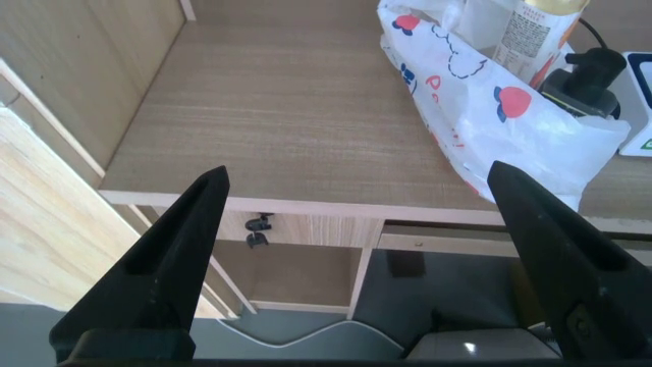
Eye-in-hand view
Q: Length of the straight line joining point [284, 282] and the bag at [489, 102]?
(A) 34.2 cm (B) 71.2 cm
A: B
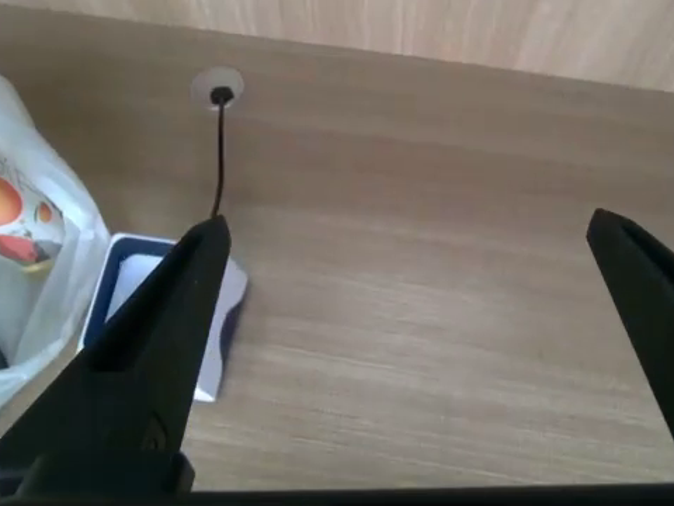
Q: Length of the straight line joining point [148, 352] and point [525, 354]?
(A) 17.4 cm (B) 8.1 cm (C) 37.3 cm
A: C
